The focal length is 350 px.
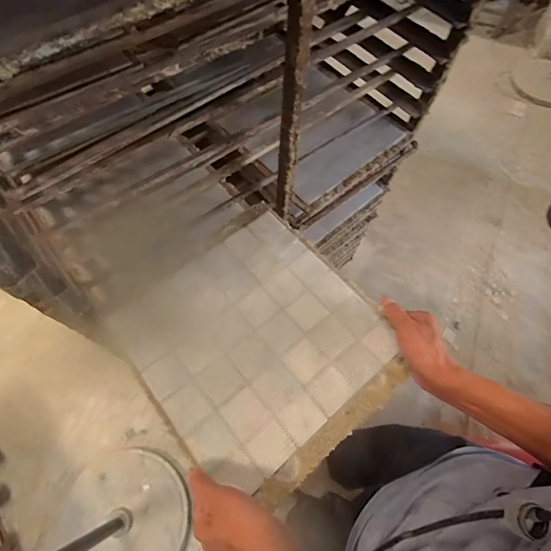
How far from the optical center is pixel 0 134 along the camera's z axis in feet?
0.923

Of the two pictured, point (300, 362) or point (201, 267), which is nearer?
point (300, 362)

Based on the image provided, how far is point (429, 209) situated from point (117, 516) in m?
1.507

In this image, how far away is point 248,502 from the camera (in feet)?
1.122

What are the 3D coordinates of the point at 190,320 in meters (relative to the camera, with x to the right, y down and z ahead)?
(-0.118, 0.062, 0.481)

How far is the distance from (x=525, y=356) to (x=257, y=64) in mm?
1243

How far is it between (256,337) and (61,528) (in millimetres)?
977

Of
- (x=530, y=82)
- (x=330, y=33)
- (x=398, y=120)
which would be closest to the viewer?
(x=330, y=33)

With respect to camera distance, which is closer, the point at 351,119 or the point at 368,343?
the point at 368,343

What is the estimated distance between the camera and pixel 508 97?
1600 millimetres

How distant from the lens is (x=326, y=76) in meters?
0.802

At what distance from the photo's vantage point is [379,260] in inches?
54.53

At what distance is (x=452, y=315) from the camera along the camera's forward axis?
4.183 feet

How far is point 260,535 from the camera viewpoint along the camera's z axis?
12.61 inches

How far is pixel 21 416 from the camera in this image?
1052 millimetres

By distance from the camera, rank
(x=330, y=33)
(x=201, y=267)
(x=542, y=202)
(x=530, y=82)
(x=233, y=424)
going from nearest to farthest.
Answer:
(x=233, y=424) → (x=201, y=267) → (x=330, y=33) → (x=542, y=202) → (x=530, y=82)

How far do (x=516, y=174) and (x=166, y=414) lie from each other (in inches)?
66.46

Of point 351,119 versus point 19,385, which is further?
point 19,385

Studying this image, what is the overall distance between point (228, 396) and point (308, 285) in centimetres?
18.8

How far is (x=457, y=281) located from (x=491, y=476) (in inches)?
42.35

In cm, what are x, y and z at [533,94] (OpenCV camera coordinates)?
(117.9, -82.5, 159.1)

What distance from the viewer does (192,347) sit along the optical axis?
0.463m

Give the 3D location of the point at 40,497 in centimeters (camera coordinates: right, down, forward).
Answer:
(-66.3, 62.5, 98.2)
